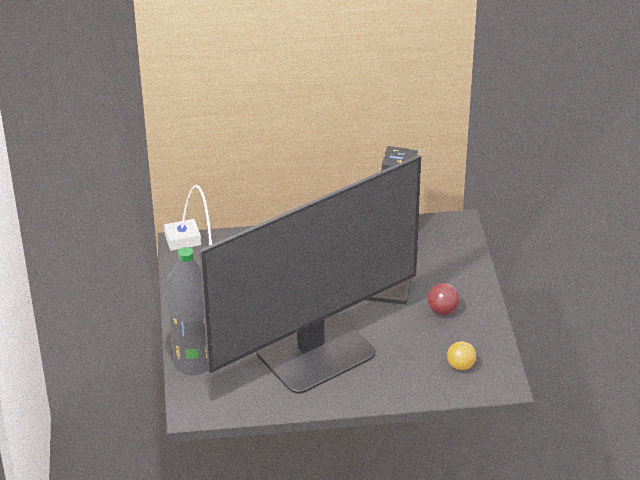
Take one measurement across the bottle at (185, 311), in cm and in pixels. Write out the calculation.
Actual span ~ 7.1 cm
Edge pixels: (169, 312), (202, 310)
Span in pixels = sqrt((202 - 169)**2 + (312 - 310)**2) = 33 px
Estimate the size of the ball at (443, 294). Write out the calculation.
Actual span ~ 6.8 cm
Edge pixels: (443, 283), (443, 314)
Span in pixels = 314 - 283 = 31 px
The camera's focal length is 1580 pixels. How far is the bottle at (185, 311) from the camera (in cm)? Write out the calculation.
Depth = focal length * actual span / span in pixels = 1580 * 7.1 / 33 = 339.9 cm
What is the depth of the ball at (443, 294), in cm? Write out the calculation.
Depth = focal length * actual span / span in pixels = 1580 * 6.8 / 31 = 346.6 cm
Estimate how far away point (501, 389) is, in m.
3.357
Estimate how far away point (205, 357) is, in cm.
337.5
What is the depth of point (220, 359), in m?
3.260
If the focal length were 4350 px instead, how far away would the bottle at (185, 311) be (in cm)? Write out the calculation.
Depth = focal length * actual span / span in pixels = 4350 * 7.1 / 33 = 935.9 cm
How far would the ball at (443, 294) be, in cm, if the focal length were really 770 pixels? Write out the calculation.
Depth = focal length * actual span / span in pixels = 770 * 6.8 / 31 = 168.9 cm
